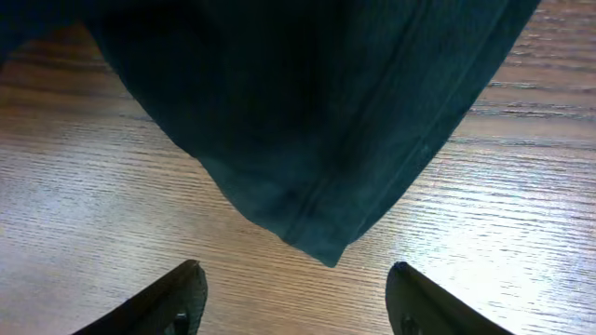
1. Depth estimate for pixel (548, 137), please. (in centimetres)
10.5 cm
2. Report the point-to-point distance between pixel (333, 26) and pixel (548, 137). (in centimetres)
8.5 cm
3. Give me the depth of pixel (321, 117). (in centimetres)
11.3 cm
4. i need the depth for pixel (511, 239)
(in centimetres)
12.1 cm
